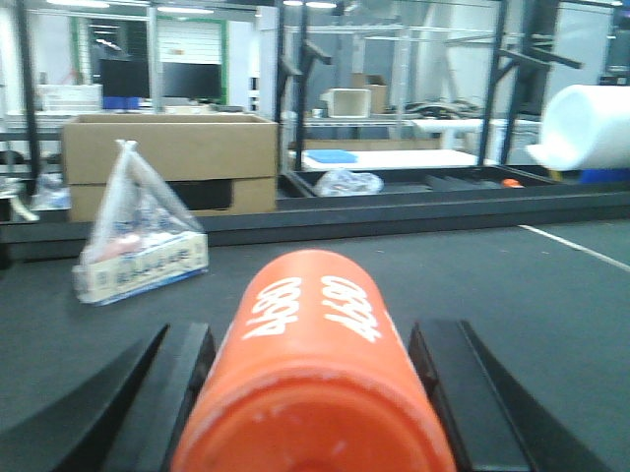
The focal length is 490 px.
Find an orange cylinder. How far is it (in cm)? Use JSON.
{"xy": [310, 383], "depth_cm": 8.8}
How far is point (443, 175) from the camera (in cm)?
224.1
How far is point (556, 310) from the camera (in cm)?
86.7
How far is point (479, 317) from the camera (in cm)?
83.4
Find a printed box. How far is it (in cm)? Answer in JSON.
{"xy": [137, 245], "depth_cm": 83.3}
